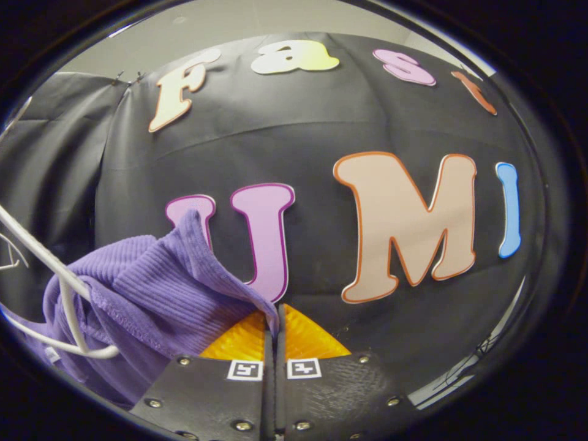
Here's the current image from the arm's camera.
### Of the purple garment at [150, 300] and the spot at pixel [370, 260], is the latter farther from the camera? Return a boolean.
True

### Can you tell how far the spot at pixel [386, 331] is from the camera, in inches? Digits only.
13

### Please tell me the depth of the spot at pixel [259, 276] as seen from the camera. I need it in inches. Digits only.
14

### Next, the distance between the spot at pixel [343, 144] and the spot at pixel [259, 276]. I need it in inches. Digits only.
12

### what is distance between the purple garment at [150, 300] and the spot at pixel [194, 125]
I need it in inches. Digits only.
18

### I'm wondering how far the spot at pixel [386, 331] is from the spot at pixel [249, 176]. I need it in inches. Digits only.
19

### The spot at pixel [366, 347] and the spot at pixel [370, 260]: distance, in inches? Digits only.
10

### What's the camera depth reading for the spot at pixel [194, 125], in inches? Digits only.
15

